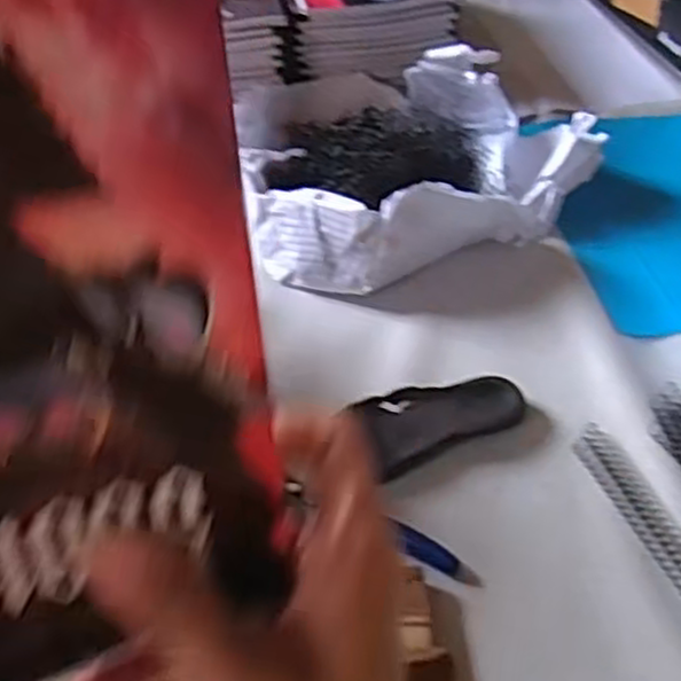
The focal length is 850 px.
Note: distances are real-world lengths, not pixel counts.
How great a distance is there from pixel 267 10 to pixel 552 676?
1.909 ft

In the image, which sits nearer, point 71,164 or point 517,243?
point 71,164

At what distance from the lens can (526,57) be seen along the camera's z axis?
82.9 cm

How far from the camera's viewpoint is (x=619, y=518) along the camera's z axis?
0.492 m

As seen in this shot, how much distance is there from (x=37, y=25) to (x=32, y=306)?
2.37 inches

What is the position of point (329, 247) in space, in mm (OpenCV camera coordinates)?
(-7, -69, 617)

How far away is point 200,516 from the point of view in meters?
0.230

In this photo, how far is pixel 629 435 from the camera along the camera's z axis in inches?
20.78

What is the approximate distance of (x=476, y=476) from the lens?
0.522m

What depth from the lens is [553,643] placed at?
447 millimetres

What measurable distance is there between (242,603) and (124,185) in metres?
0.113

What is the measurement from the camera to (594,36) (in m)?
0.880

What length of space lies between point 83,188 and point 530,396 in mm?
425

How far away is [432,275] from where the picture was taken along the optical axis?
0.646 metres

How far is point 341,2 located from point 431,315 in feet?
1.056

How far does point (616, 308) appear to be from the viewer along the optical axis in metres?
0.601

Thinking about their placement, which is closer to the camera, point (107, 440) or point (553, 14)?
point (107, 440)

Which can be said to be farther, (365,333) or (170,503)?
(365,333)

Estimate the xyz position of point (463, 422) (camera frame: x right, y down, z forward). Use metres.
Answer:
(0.079, 0.051, 0.536)

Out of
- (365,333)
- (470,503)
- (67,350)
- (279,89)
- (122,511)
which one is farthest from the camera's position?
(279,89)

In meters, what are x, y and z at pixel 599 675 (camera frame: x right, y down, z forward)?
(0.133, 0.171, 0.433)

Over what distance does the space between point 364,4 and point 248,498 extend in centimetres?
63.2

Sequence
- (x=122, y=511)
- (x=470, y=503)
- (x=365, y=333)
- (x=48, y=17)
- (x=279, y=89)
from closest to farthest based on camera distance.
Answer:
(x=48, y=17) < (x=122, y=511) < (x=470, y=503) < (x=365, y=333) < (x=279, y=89)
